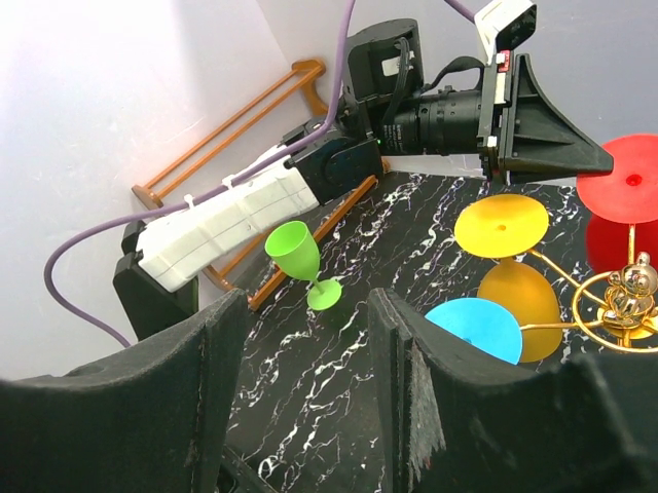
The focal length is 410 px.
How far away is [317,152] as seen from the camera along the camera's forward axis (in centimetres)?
36.3

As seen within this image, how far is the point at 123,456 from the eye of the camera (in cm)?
6.1

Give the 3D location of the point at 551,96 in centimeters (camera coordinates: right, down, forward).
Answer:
(37.3, -26.0, 67.3)

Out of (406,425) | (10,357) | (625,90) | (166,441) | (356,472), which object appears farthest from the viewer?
(10,357)

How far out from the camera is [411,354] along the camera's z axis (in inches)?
3.57

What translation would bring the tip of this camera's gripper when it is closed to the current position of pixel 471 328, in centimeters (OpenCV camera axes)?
(10.9, 3.9, 13.9)

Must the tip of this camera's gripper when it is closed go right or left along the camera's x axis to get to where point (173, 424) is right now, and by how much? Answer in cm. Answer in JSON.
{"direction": "left", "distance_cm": 2.3}

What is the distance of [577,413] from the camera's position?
0.125 ft

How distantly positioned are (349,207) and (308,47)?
14.69 inches

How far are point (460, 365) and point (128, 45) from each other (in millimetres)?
862

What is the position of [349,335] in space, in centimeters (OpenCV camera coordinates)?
(3.4, 15.0, 71.6)

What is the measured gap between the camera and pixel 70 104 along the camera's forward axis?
0.692 metres

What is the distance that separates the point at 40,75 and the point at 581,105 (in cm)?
88.8

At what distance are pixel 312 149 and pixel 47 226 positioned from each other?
1.952ft

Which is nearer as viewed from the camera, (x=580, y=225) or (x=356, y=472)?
(x=356, y=472)

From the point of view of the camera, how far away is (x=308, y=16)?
2.780 feet

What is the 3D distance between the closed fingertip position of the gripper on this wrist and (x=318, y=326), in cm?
62.4

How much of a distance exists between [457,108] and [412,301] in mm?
418

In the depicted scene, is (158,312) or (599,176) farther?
(158,312)

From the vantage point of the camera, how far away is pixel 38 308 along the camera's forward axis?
28.63 inches

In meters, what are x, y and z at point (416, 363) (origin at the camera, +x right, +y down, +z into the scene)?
(0.019, 0.024, 0.086)

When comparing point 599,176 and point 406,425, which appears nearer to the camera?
point 406,425

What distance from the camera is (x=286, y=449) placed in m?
0.617

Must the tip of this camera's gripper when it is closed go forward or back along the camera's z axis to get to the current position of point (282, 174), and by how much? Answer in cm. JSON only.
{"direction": "forward", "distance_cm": 22.2}

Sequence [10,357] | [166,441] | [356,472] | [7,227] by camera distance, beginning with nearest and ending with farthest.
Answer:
[166,441] < [356,472] < [7,227] < [10,357]

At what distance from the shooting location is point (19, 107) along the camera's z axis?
25.38 inches

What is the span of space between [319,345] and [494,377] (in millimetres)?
680
